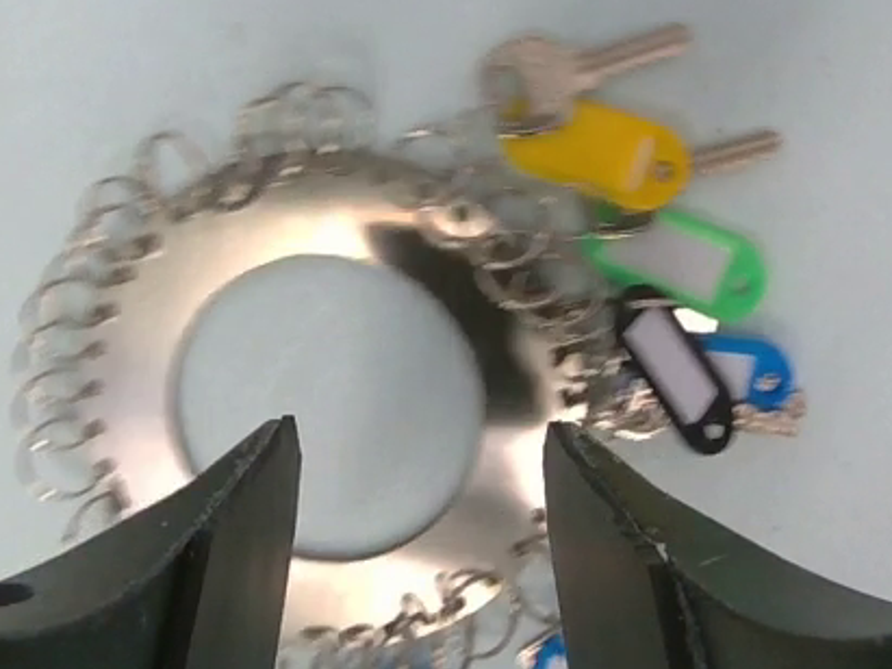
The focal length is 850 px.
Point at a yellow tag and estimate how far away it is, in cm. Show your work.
Location: (621, 159)
Edge pixels: (583, 192), (613, 110)
Size in pixels = sqrt((613 - 583)^2 + (192 - 110)^2) = 87 px
Physical size: about 2.3 cm
Distance from the camera = focal length * physical size / size in pixels = 850 * 2.3 / 87 = 22.5 cm
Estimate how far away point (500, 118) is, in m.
0.23
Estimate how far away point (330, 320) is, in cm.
24.1
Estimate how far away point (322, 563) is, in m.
0.25
